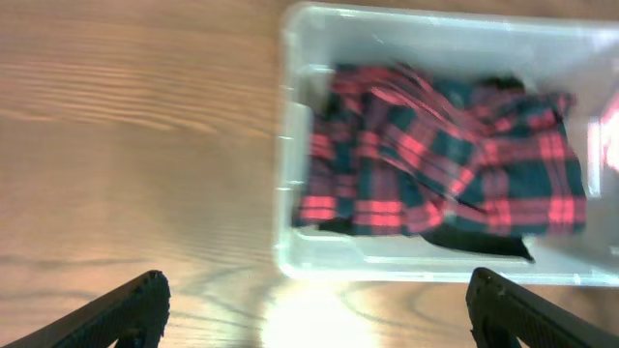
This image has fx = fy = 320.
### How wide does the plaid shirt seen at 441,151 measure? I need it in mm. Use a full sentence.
To fit around the plaid shirt seen at 441,151, the fingers should spread 173 millimetres.

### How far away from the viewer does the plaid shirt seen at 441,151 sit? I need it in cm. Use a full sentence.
Seen from the camera, the plaid shirt seen at 441,151 lies at a depth of 35.4 centimetres.

